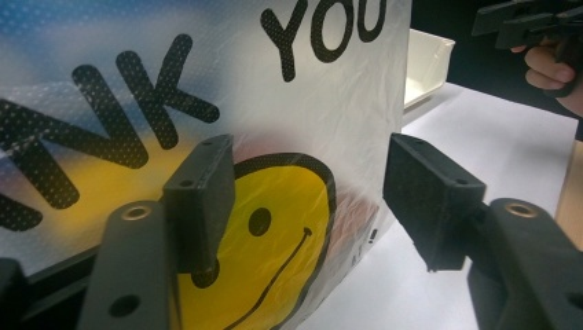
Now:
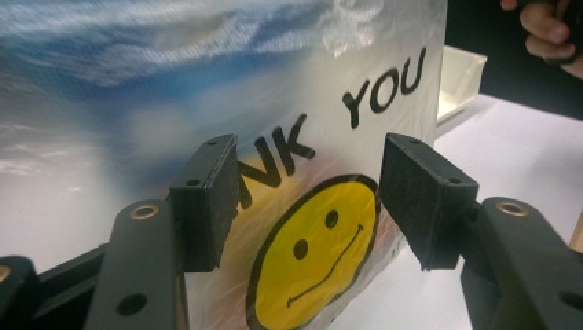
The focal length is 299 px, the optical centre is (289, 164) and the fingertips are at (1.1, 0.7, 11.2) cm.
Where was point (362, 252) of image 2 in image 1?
[310, 265]
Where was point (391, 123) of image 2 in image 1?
[346, 79]
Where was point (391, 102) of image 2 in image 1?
[344, 47]
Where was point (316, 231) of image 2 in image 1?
[235, 241]
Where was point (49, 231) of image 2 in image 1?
out of view
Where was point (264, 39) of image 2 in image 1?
out of view
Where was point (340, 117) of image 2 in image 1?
[261, 57]
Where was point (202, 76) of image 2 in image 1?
out of view
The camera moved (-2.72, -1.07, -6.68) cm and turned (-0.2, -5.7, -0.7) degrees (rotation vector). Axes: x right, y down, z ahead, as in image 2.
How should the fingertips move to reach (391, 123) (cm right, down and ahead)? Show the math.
Same point in image 1: (346, 79)
Lens distortion: small
Corrected for the turn = (346, 79) rotated by (0.2, 5.7, 0.7) degrees = (379, 77)
Disparity in y = 77 - 123 = -46 px
Pixels from centre = 77 - 164 = -87 px
Depth = (focal length * move down - pixels from centre * move ahead) / disparity = (299 * (-1.07) - (-87) * (-6.68)) / (-46) = (-319.93 - 581.16) / (-46) = -901.09 / (-46) = 19.6 cm
Right of the camera = (x - centre x) * depth / focal length = (391 - 289) * 19.6 / 299 = 6.7 cm
Down from the camera = (y - centre y) * depth / focal length = (123 - 164) * 19.6 / 299 = -2.7 cm
Offset = (right, down, depth) - fingertips = (6.7, -2.7, 19.6) - (1.1, 0.7, 11.2) = (5.6, -3.4, 8.4) cm
Is that point where the fingertips would close? no
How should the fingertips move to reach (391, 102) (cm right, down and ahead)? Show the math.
Same point in image 1: (344, 47)
Lens distortion: small
Corrected for the turn = (344, 47) rotated by (0.2, 5.7, 0.7) degrees = (377, 44)
Disparity in y = 44 - 102 = -58 px
Pixels from centre = 44 - 164 = -120 px
Depth = (focal length * move down - pixels from centre * move ahead) / disparity = (299 * (-1.07) - (-120) * (-6.68)) / (-58) = (-319.93 - 801.6) / (-58) = -1121.53 / (-58) = 19.3 cm
Right of the camera = (x - centre x) * depth / focal length = (391 - 289) * 19.3 / 299 = 6.6 cm
Down from the camera = (y - centre y) * depth / focal length = (102 - 164) * 19.3 / 299 = -4.0 cm
Offset = (right, down, depth) - fingertips = (6.6, -4.0, 19.3) - (1.1, 0.7, 11.2) = (5.5, -4.7, 8.1) cm
Is that point where the fingertips would close? no
